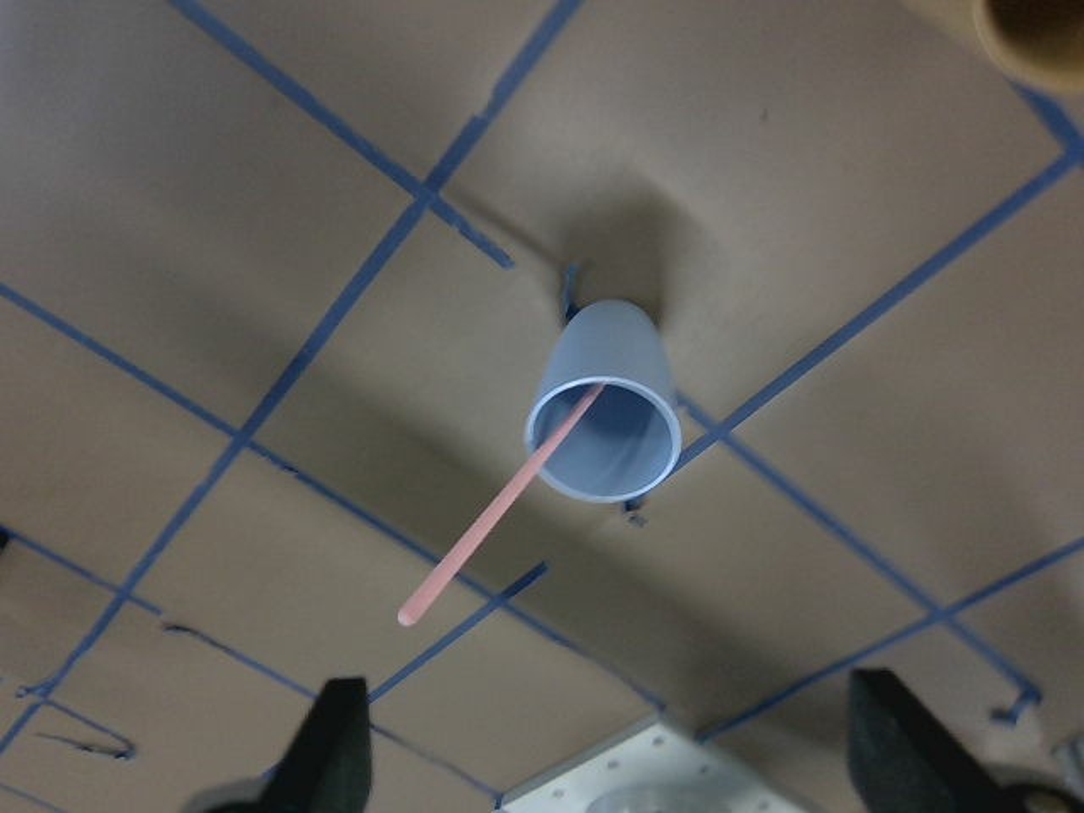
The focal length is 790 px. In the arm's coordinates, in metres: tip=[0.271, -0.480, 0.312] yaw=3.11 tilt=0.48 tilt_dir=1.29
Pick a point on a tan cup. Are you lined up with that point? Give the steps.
Tan cup: at (1034, 38)
Going straight down, the gripper lands at: (639, 192)
Gap right in the image ≈ 0.146 m
Gap up in the image ≈ 0.088 m
Image right, in the arm's axes = (cos(yaw), sin(yaw)) = (cos(3.11), sin(3.11)) = (-1.000, 0.032)
Image up, in the arm's axes = (-sin(yaw), cos(yaw)) = (-0.032, -1.000)
Move = gap right × image right + gap up × image up = 0.146 × (-1.000, 0.032) + 0.088 × (-0.032, -1.000) = (-0.149, -0.083) m
Target = tip + move = (0.271, -0.480) + (-0.149, -0.083) = (0.122, -0.563) m
Length of the move = √((-0.149)² + (-0.083)²) = 0.171 m
Lined up (within 0.02 m)? 0.171 ≥ 0.02, so no
